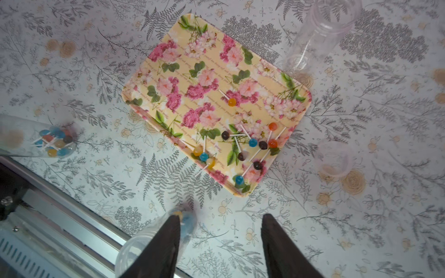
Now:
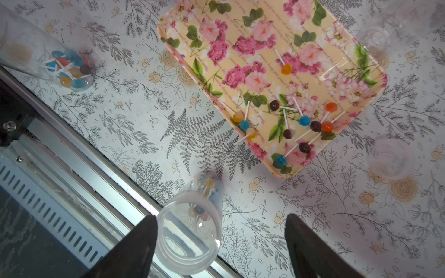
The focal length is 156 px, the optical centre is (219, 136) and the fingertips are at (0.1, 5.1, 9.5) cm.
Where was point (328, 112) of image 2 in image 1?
[271, 130]
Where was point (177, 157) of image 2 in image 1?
[152, 197]
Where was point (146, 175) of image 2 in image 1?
[127, 219]
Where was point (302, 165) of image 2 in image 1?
[257, 182]
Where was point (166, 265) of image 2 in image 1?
out of view
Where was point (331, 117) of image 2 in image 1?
[275, 134]
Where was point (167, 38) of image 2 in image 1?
[132, 99]
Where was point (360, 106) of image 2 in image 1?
[295, 121]
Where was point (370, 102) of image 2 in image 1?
[303, 115]
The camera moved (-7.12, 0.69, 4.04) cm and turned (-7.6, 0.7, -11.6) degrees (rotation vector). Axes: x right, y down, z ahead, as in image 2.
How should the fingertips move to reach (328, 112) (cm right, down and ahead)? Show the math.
Same point in image 1: (271, 130)
Lens distortion: small
Without the rotation = (271, 130) rotated by (7.6, -0.7, 11.6) degrees = (272, 120)
Shift in x = 272 − 328 = -56 px
Pixels from centre = 272 − 219 = 53 px
Depth = (focal length × move right − pixels from centre × move ahead) ÷ shift = (156 × (-7.12) − 53 × 4.04) ÷ (-56) = (-1110.72 − 214.12) ÷ (-56) = -1324.84 ÷ (-56) = 23.7 cm
Right of the camera ≈ 16.5 cm
Down from the camera ≈ -3.4 cm
From the fingertips = (right, down, depth) − fingertips = (16.5, -3.4, 23.7) − (0.1, 5.1, 9.5) = (16.4, -8.5, 14.2) cm
Between the fingers? no
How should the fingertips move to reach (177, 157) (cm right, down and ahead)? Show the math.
Same point in image 1: (152, 197)
Lens distortion: small
Without the rotation = (152, 197) rotated by (7.6, -0.7, 11.6) degrees = (144, 160)
Shift in x = 144 − 177 = -33 px
Pixels from centre = 144 − 219 = -75 px
Depth = (focal length × move right − pixels from centre × move ahead) ÷ shift = (156 × (-7.12) − (-75) × 4.04) ÷ (-33) = (-1110.72 − (-303)) ÷ (-33) = -807.72 ÷ (-33) = 24.5 cm
Right of the camera ≈ -6.7 cm
Down from the camera ≈ 3.0 cm
From the fingertips = (right, down, depth) − fingertips = (-6.7, 3.0, 24.5) − (0.1, 5.1, 9.5) = (-6.8, -2.1, 15.0) cm
Between the fingers? no
